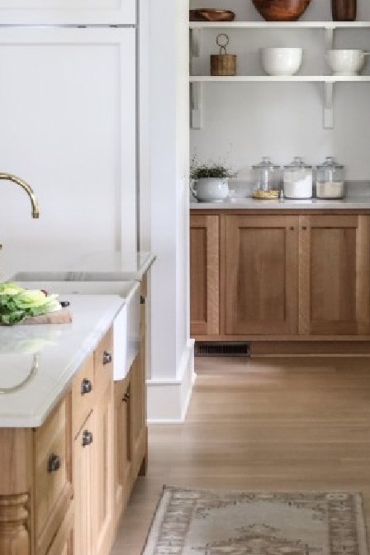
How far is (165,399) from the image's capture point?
19.4ft

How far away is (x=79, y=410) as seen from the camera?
3.38 metres

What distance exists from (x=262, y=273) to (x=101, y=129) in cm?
173

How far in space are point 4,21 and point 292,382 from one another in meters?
2.32

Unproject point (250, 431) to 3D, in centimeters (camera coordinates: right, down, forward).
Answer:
(28, 66, 572)

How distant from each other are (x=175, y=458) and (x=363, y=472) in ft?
2.52

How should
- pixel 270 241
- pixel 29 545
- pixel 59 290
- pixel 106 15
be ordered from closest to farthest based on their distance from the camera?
pixel 29 545
pixel 59 290
pixel 106 15
pixel 270 241

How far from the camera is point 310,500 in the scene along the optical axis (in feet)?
15.5

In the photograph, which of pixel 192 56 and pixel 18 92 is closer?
pixel 18 92

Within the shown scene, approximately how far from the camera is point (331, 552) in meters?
4.23

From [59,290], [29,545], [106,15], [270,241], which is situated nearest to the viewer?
[29,545]

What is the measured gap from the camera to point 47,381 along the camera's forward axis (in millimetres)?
2842

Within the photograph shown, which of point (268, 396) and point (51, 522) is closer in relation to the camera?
point (51, 522)

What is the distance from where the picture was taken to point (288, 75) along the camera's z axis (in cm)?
739

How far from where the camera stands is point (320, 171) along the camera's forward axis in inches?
294

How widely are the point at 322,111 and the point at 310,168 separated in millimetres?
353

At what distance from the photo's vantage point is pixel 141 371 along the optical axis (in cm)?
497

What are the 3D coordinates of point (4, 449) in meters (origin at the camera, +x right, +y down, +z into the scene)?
(-0.35, 0.33, 2.63)

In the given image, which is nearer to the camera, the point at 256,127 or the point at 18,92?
the point at 18,92

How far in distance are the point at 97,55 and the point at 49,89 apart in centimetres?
26

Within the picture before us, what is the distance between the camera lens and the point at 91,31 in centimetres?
571

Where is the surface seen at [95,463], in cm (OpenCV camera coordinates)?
(-25, 51, 372)

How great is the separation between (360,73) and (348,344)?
1.57 meters
